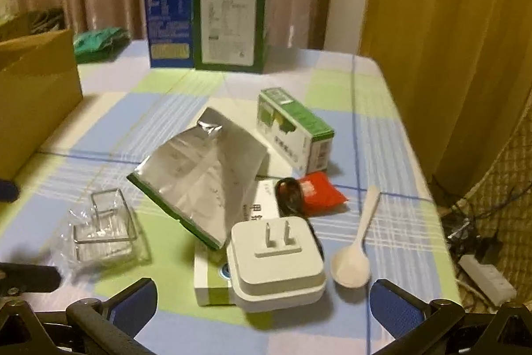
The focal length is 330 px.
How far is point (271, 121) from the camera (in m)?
0.384
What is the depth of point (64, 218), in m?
0.303
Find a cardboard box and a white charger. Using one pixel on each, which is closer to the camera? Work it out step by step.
Cardboard box: pixel (290, 127), depth ≈ 35.3 cm
White charger: pixel (275, 262), depth ≈ 21.4 cm
Depths: 21.4 < 35.3
Closer: white charger
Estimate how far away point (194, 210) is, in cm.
23.4
